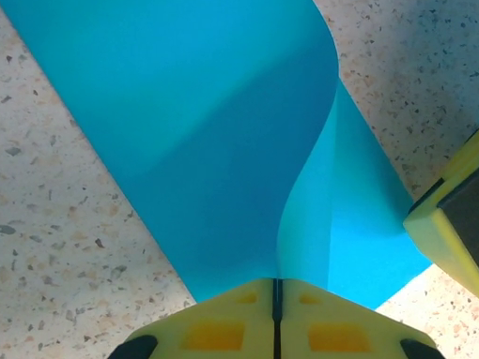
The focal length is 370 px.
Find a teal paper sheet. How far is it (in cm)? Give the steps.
Pixel: (186, 52)
Edges: (107, 167), (325, 24)
Size in the image = sqrt((325 - 107)**2 + (167 - 24)**2) = 261 px
Physical size ~ 10.0 cm
Depth = focal length * physical size / size in the image = 370 * 10.0 / 261 = 14.2 cm
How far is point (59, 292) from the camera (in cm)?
12.4
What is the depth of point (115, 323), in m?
0.127
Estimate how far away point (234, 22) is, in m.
0.140
